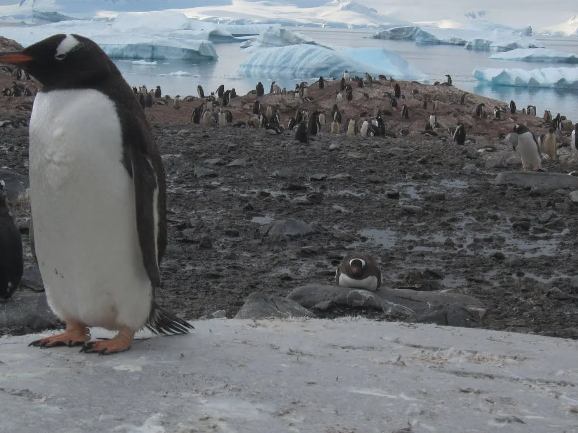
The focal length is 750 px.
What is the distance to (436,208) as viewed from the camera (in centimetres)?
800

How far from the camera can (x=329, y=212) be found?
7818mm

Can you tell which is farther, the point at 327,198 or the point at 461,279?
the point at 327,198

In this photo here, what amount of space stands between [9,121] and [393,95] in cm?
1302

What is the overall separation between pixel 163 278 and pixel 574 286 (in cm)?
303

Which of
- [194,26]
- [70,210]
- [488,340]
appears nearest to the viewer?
[70,210]

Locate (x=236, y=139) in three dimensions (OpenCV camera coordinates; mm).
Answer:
(-873, -1291, 12703)

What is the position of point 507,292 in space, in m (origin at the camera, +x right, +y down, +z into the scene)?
(1.60, 0.56, 5.47)

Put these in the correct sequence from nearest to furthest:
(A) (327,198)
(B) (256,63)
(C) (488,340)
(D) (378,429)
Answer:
(D) (378,429), (C) (488,340), (A) (327,198), (B) (256,63)

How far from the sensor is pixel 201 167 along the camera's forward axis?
9781 mm

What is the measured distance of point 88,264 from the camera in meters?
2.79

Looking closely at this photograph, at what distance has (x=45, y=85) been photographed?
2.84 meters

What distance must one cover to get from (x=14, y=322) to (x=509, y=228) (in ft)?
15.8

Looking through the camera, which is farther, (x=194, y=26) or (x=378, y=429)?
(x=194, y=26)

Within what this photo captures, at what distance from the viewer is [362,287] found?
511 centimetres

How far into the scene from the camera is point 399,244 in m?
6.79

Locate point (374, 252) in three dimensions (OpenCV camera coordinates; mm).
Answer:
(736, 314, 6497)

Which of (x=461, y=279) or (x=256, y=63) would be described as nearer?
(x=461, y=279)

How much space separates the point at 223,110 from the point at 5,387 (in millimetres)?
18336

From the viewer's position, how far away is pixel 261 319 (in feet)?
13.3

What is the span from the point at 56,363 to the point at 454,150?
1043 centimetres

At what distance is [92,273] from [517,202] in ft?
21.4

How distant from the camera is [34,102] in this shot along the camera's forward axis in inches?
113
